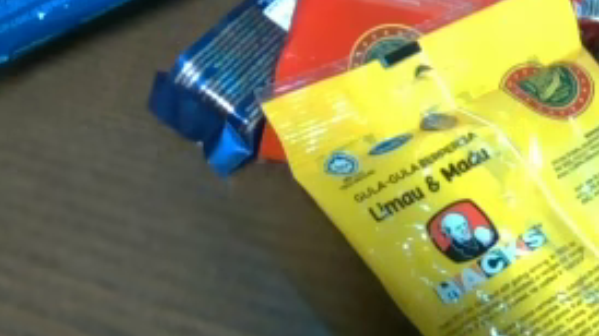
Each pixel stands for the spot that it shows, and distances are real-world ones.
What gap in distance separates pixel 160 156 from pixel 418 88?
0.082m

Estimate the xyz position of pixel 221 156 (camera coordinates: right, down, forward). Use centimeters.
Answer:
(-2.4, -0.3, 22.1)

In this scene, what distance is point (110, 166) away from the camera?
219 mm

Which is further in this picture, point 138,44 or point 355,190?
point 138,44

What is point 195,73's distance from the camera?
221 mm

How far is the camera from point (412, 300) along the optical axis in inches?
7.10

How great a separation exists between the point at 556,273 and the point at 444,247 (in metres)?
0.030

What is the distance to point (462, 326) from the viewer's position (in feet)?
0.576

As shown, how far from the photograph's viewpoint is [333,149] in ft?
0.637

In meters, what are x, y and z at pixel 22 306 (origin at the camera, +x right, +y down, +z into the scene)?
(-0.075, 0.038, 0.189)

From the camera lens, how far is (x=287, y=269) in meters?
0.207

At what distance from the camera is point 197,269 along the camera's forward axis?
203mm

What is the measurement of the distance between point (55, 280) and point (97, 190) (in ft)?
0.102

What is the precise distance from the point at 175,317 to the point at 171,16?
115 millimetres

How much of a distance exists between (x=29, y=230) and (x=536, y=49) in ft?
0.520

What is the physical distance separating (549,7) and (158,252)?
137mm

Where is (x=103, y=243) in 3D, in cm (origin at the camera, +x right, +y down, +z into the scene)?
(-5.6, 2.2, 20.4)

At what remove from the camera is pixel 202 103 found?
22.1 centimetres

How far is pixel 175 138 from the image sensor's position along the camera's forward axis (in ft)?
0.748
